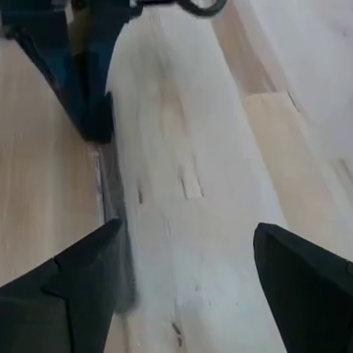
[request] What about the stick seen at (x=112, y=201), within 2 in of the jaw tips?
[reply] no
